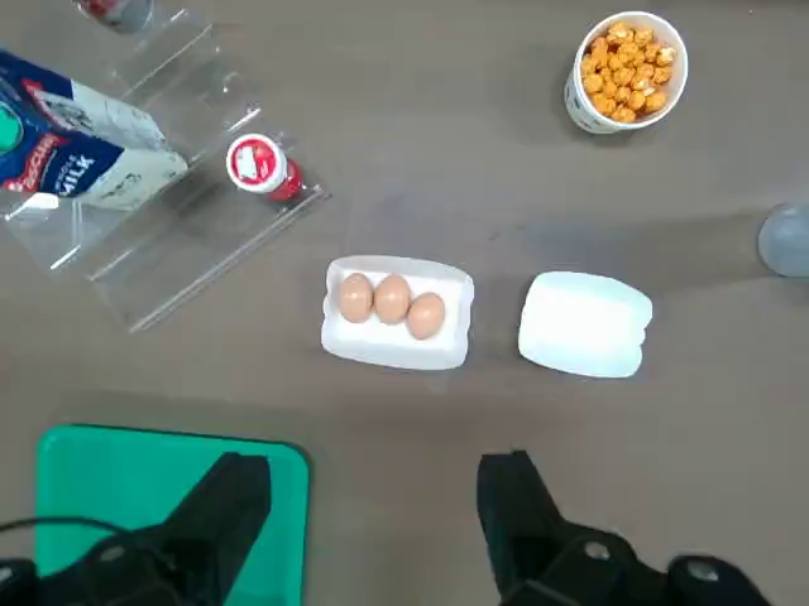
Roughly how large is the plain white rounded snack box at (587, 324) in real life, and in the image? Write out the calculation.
Real size ≈ 15.2 cm
Endpoints: (521, 311), (645, 336)
Apparent size = √((645 − 521)² + (336 − 311)²) = 126 px
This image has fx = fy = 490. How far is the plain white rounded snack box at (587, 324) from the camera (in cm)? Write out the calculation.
Depth = focal length × real size ÷ apparent size = 490 × 15.2 ÷ 126 = 59.1 cm
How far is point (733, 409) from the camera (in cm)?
60.8
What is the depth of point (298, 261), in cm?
59.6
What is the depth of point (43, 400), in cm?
61.4
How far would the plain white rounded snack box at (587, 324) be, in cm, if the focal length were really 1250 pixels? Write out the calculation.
Depth = focal length × real size ÷ apparent size = 1250 × 15.2 ÷ 126 = 150.8 cm
